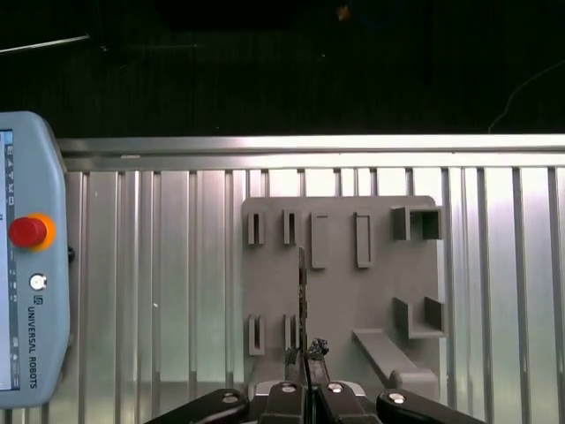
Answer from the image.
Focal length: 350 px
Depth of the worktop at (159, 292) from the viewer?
37.6 centimetres
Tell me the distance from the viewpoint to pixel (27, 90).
116.6 centimetres
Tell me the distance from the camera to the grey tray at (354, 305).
36.8 centimetres
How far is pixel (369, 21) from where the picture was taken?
118.3 centimetres
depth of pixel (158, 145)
38.2 centimetres
